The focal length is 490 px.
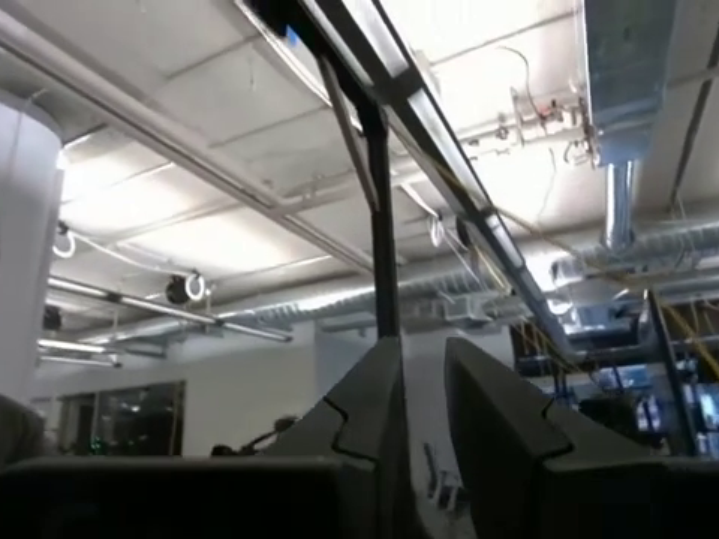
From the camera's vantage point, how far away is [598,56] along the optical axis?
2.014m

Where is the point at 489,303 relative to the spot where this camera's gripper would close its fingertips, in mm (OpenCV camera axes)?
(1335, 332, 4880)

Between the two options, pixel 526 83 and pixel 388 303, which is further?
pixel 526 83

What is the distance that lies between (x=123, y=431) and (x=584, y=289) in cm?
528.2

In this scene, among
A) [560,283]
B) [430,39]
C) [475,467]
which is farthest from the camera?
[560,283]

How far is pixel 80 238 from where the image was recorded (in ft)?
15.297

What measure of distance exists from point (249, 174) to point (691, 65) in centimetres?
285.1

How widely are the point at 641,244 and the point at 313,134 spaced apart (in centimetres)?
287.6

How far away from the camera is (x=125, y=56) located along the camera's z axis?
105.32 inches

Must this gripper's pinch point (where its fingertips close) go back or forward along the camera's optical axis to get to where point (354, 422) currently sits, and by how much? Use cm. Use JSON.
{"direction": "back", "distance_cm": 4.1}

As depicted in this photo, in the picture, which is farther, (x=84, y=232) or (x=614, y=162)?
(x=84, y=232)

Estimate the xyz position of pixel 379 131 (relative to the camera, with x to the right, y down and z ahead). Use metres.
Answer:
(0.047, -0.308, 1.083)

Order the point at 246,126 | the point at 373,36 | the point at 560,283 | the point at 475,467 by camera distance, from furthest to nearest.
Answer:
the point at 560,283 → the point at 246,126 → the point at 373,36 → the point at 475,467

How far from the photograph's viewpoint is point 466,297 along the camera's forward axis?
5.029 meters

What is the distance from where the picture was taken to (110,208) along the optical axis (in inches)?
165.32

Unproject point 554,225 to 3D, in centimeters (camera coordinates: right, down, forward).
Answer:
(170.9, -38.4, 415.3)

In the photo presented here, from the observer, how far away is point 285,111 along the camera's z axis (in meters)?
3.067

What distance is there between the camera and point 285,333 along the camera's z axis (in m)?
6.023

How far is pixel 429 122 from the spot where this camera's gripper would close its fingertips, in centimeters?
185.9

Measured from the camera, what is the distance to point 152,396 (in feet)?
19.003

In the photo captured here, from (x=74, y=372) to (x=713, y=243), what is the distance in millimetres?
6873

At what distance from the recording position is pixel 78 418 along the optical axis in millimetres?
5737

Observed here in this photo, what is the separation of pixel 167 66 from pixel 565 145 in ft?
7.901

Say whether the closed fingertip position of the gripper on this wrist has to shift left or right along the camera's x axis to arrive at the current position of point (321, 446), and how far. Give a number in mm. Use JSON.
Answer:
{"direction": "left", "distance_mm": 21}

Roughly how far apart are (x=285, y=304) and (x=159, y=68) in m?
3.175

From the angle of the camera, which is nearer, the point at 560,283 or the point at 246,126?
the point at 246,126

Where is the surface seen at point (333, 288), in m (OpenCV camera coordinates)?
(-0.280, 0.209, 5.402)
